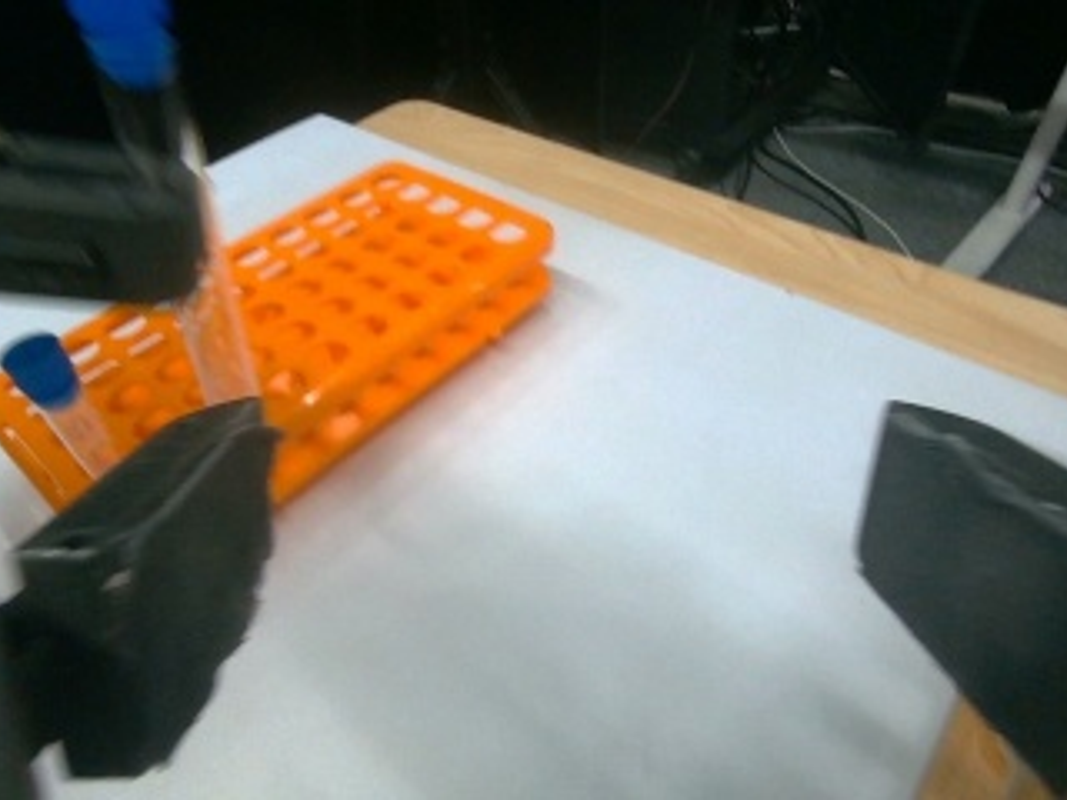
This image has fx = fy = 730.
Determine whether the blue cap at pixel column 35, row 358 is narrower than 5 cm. Yes.
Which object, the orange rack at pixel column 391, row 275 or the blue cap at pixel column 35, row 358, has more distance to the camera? orange rack
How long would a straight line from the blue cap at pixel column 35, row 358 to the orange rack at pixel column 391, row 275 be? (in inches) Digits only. 6.3
